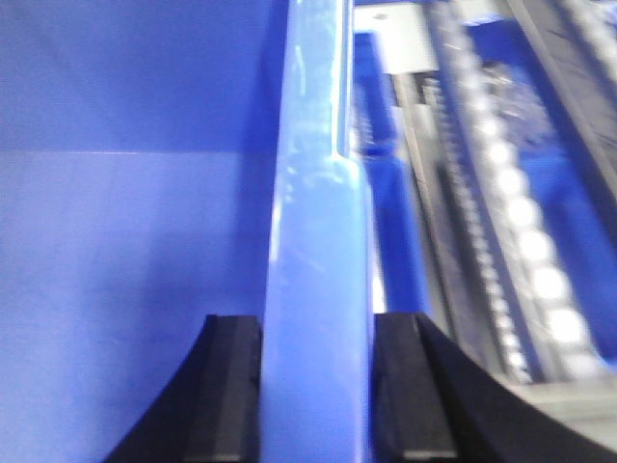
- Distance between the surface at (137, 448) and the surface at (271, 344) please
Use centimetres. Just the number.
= 3.6
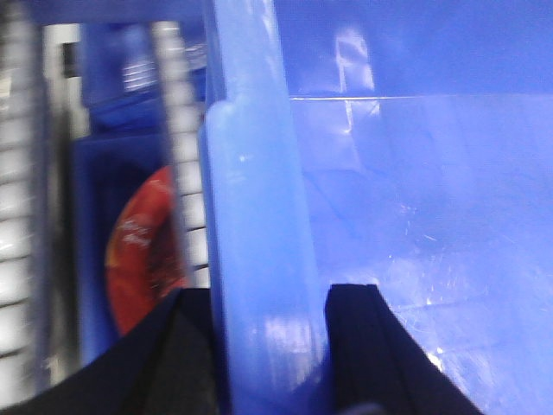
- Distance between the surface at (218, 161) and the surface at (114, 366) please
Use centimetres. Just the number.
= 4.3
